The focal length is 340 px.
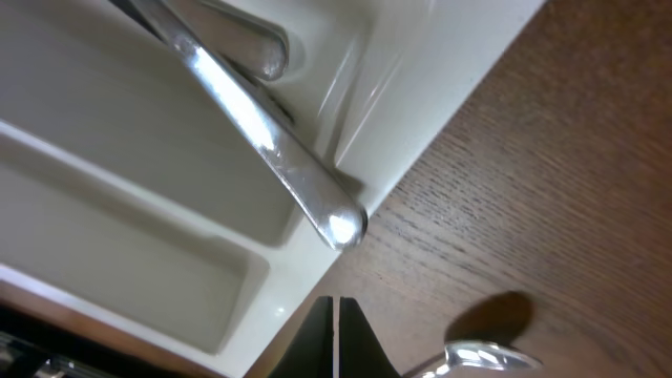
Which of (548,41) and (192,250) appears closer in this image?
(548,41)

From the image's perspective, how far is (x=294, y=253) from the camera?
12.0 centimetres

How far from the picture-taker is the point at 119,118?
12.9 cm

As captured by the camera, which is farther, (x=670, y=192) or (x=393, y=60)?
(x=670, y=192)

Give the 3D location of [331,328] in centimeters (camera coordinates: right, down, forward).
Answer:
(0.0, 3.1, 7.5)

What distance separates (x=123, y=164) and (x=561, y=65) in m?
0.154

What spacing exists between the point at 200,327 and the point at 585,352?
0.733ft

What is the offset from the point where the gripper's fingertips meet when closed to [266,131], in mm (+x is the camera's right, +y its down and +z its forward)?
(-20, -52, 7)

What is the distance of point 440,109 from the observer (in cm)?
7.8

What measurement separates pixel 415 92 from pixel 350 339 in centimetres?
5.5

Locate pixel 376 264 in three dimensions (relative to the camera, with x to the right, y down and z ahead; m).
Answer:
(0.024, 0.042, 0.189)

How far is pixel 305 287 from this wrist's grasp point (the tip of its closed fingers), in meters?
0.037

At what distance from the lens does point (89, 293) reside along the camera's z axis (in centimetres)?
17.6

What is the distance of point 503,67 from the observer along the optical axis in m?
0.116

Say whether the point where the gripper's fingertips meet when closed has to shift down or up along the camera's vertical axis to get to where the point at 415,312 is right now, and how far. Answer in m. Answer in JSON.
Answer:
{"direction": "down", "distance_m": 0.042}

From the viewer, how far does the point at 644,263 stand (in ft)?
0.500

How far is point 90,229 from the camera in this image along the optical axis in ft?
0.634

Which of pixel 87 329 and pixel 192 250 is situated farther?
pixel 87 329

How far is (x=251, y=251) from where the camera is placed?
0.414 feet

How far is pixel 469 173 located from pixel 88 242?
0.203 m

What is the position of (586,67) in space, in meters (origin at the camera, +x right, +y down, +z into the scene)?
(0.083, -0.039, 0.111)

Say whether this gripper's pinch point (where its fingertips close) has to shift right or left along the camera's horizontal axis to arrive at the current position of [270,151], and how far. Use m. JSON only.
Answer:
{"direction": "left", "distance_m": 0.019}

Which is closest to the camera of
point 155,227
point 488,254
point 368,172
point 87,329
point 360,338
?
point 360,338

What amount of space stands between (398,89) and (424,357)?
0.725ft

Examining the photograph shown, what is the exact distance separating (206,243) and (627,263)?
0.705 ft

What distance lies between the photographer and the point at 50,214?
19.0 centimetres

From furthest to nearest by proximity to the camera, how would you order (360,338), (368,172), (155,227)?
1. (155,227)
2. (368,172)
3. (360,338)
